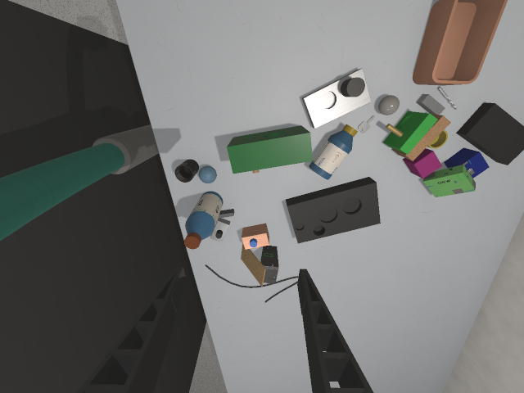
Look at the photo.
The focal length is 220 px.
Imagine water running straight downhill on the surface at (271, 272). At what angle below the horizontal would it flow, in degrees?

0

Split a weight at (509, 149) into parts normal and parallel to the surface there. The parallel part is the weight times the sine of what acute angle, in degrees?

0

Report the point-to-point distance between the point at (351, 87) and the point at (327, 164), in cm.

15.7

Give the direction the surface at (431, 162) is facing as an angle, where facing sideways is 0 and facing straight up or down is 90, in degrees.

90

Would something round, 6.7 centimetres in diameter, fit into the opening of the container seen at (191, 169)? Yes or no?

no

